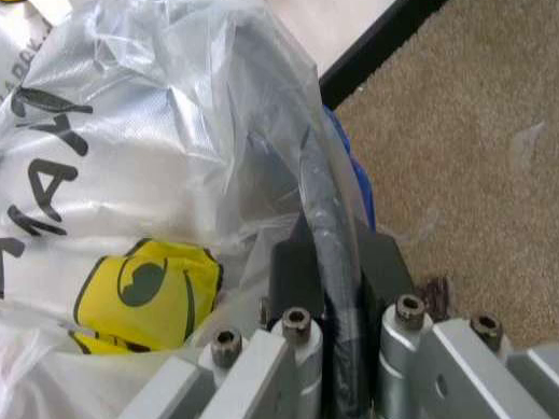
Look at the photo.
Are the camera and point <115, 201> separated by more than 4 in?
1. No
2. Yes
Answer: 2.
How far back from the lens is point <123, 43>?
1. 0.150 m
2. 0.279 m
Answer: 1.
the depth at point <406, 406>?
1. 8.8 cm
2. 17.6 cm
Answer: 1.
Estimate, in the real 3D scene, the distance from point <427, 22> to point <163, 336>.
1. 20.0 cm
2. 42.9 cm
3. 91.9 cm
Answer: 2.
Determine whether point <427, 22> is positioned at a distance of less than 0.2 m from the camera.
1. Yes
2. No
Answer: 2.
